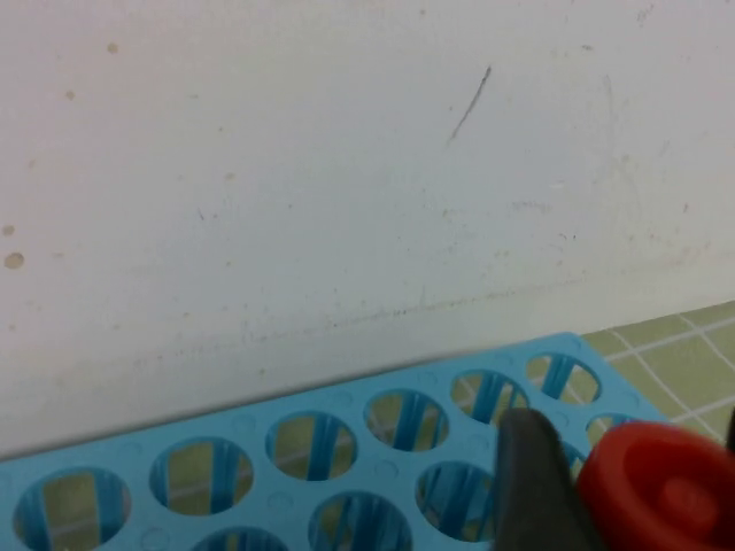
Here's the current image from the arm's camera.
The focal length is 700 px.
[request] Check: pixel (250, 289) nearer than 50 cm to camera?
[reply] yes
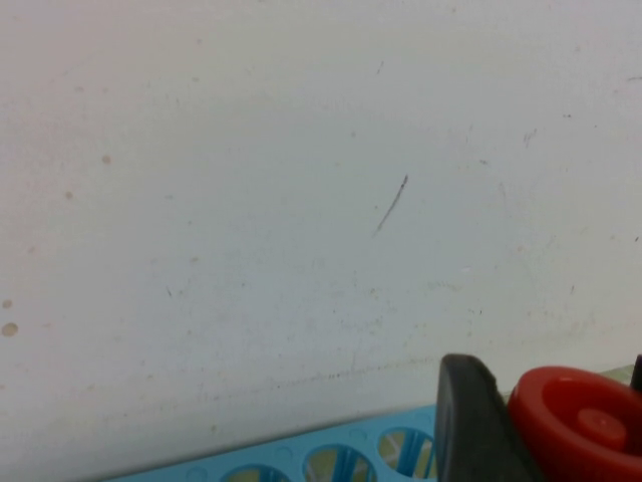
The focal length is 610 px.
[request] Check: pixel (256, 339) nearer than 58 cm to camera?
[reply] yes
